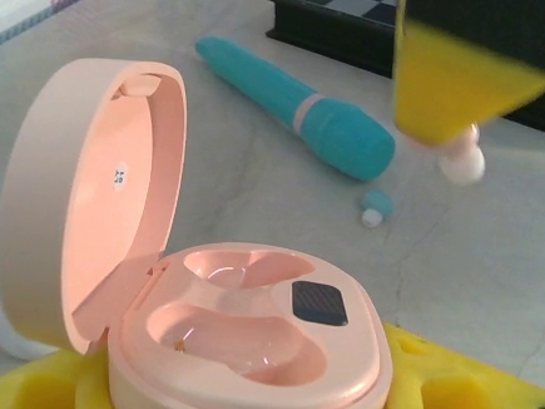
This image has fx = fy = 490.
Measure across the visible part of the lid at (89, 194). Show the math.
True span: about 3.9 cm
Edge pixels: (55, 345), (120, 60)
Span in pixels = sqrt((120 - 55)^2 + (345 - 60)^2) = 292 px
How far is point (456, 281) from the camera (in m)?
0.288
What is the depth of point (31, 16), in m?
0.595
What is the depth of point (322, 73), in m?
0.466
